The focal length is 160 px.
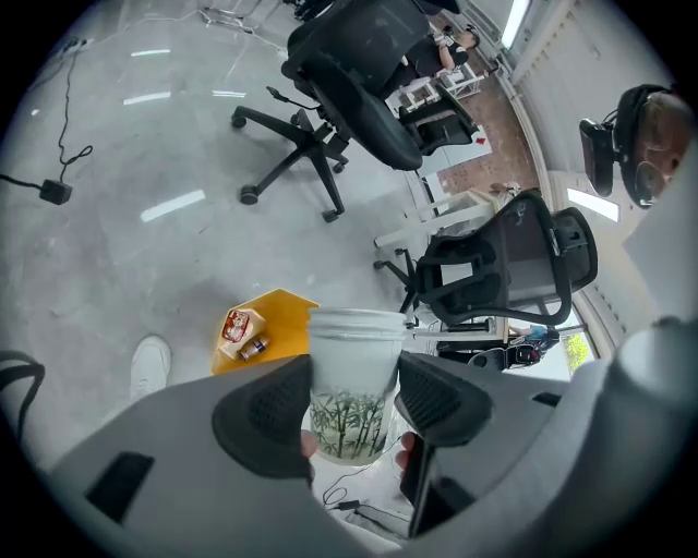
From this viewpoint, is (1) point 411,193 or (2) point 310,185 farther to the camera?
(1) point 411,193

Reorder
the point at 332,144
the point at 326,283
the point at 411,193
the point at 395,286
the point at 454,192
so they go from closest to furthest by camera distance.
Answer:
the point at 332,144 < the point at 326,283 < the point at 395,286 < the point at 411,193 < the point at 454,192

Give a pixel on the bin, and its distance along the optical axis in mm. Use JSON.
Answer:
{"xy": [268, 334], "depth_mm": 496}

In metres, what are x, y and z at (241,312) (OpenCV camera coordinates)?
(-0.332, 0.106, 0.440)

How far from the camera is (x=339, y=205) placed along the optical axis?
752mm

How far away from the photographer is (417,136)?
4.631 feet

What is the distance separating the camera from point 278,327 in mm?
479

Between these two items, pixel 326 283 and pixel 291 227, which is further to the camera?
pixel 326 283

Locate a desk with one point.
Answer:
(469,207)

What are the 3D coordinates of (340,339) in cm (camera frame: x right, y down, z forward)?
(-0.5, 3.0, 7.5)

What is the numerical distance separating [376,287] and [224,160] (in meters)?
1.02

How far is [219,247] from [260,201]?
244 millimetres

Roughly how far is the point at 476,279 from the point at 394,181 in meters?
1.59

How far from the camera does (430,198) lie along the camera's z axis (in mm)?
3555

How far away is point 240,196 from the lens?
49.6cm

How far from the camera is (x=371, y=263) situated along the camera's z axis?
1.06m

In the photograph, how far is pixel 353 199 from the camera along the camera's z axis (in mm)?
1034

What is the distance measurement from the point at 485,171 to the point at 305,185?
13.637 ft

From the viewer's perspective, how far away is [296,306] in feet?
1.15
